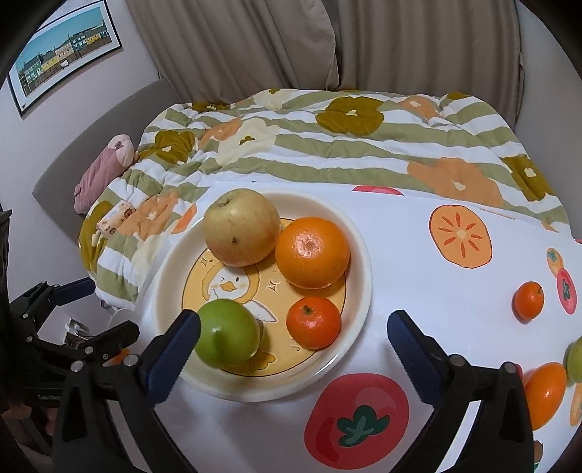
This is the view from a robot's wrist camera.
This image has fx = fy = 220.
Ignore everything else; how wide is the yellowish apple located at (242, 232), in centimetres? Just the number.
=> 6.7
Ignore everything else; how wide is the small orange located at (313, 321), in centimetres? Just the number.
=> 3.7
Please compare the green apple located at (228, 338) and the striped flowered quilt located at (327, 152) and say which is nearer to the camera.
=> green apple
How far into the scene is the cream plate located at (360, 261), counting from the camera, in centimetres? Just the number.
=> 16.2
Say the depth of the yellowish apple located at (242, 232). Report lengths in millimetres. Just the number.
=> 174
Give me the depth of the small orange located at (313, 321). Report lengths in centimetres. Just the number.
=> 14.1
